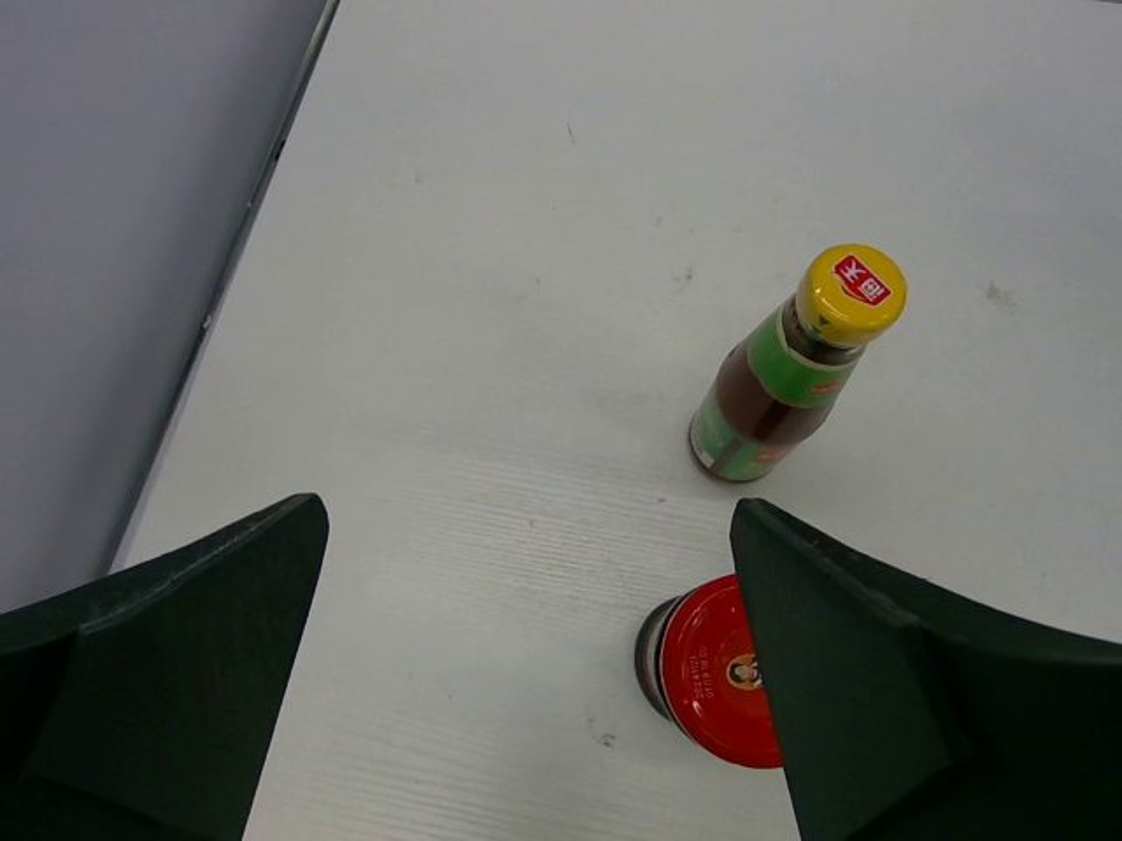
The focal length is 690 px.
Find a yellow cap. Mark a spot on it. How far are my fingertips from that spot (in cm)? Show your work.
Where the fingertips would meet: at (527, 510), depth ≈ 14.9 cm
Yellow cap: at (851, 296), depth ≈ 21.3 cm
Ahead = object depth - fingertip depth = 21.3 - 14.9 = 6.4 cm
Right of the fingertips ≈ 9.9 cm
Down from the fingertips ≈ -5.9 cm
Distance = √(ahead² + right² + down²) = √(6.4² + 9.9² + (-5.9)²) = 13.2 cm
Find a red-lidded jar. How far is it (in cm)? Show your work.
Location: (695, 649)
Edge pixels: (681, 598), (719, 758)
Apparent size = √((719 - 681)² + (758 - 598)²) = 164 px
Actual size ≈ 5.4 cm
Depth = focal length × actual size / apparent size = 690 × 5.4 / 164 = 22.7 cm
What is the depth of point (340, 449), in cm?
40.1
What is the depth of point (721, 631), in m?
0.24
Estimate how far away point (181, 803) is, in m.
0.09
